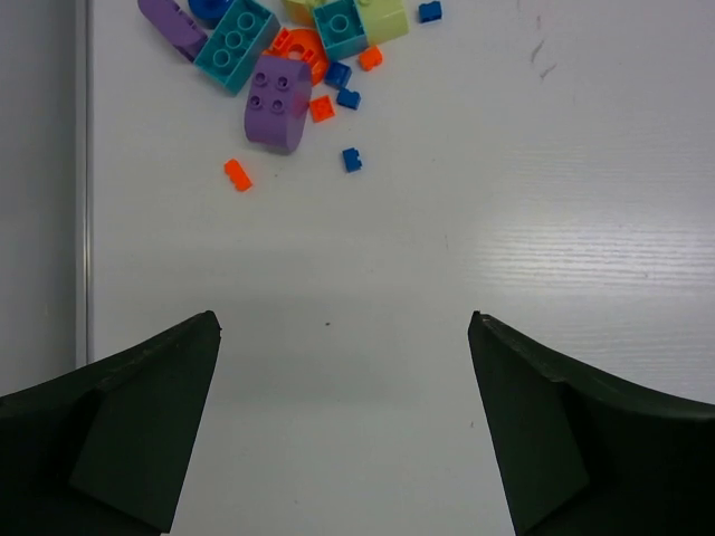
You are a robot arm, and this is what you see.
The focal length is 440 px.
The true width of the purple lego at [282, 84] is 4.4 centimetres.
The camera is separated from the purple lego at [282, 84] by 29.8 centimetres.
